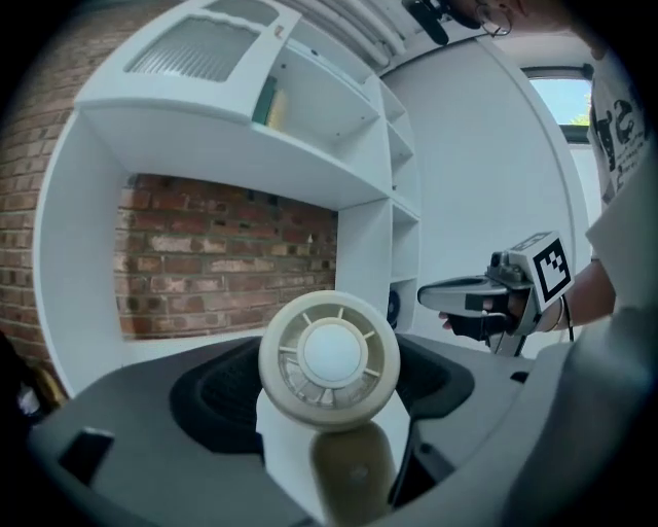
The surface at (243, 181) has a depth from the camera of 37.5 cm.
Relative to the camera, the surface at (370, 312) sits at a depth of 9.3 cm.
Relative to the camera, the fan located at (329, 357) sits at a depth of 8.2 cm.
